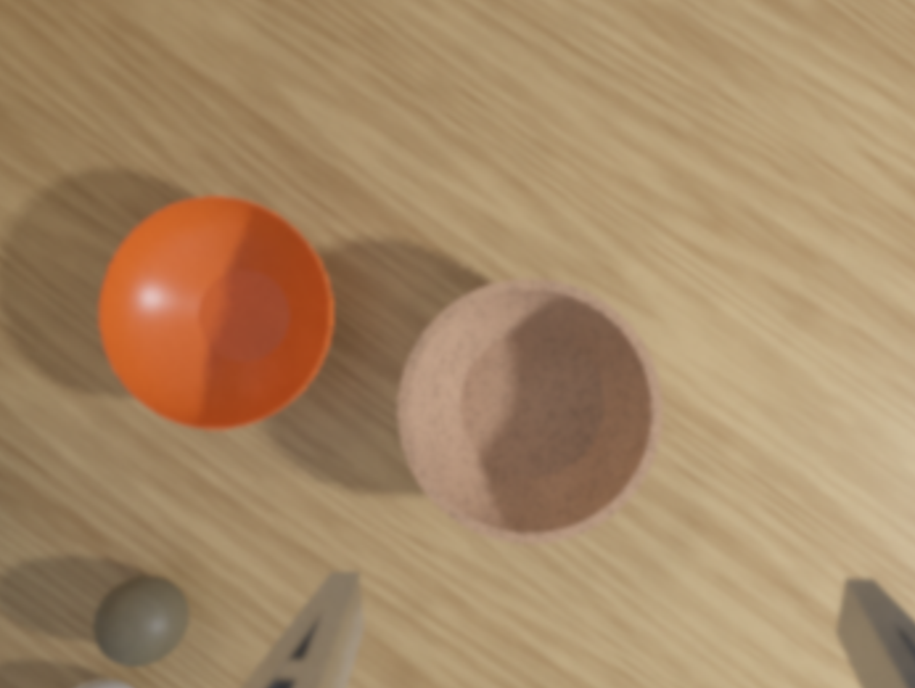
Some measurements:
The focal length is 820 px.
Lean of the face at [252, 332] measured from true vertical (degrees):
90 deg
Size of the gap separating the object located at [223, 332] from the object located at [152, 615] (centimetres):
8 centimeters
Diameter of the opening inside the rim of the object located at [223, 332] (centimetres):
11 centimeters
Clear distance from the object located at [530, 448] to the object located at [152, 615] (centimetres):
14 centimeters
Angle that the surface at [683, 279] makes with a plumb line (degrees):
90 deg
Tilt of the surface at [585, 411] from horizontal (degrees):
0 deg
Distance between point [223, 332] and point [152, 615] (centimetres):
14 centimeters
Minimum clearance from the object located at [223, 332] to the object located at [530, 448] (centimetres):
4 centimeters
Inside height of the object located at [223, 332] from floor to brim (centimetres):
4 centimeters
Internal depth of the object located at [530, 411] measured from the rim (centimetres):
4 centimeters
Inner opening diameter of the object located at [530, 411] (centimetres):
11 centimeters
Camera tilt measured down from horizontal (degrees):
84 deg
